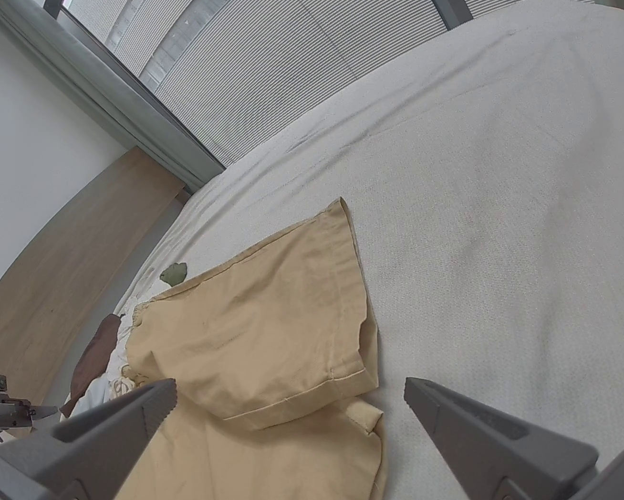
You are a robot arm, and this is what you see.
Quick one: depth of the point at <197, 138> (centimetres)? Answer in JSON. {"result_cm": 125.2}
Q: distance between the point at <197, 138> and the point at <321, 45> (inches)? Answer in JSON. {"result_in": 32.3}
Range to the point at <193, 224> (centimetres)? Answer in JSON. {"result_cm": 80.9}
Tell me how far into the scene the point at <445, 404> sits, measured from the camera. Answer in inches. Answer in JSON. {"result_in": 2.6}
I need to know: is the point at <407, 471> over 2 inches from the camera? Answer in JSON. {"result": true}
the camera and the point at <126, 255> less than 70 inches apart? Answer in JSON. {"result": true}
